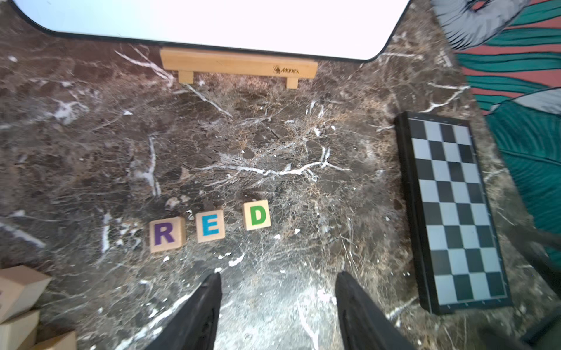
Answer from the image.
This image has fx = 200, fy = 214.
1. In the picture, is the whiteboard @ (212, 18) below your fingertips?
no
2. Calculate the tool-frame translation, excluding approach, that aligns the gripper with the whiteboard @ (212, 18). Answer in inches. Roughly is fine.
left 3 inches, up 5 inches
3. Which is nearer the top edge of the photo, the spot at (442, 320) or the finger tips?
the finger tips
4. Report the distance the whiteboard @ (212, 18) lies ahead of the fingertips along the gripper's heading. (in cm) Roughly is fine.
about 20 centimeters
